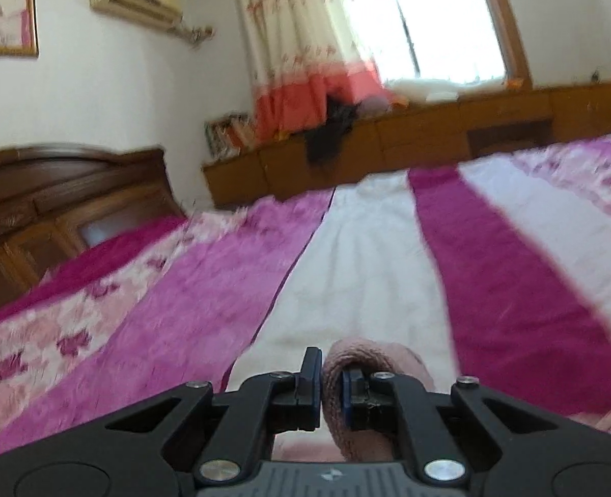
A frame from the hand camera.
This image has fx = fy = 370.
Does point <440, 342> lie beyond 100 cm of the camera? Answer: No
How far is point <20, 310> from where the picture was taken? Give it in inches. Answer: Looks like 28.1 in.
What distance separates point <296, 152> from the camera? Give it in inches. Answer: About 93.6 in from the camera.
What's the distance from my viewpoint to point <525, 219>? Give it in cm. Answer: Roughly 67.7 cm.
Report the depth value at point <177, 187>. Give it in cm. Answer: It's 222.1 cm away.
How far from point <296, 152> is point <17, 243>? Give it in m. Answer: About 1.750 m apart.
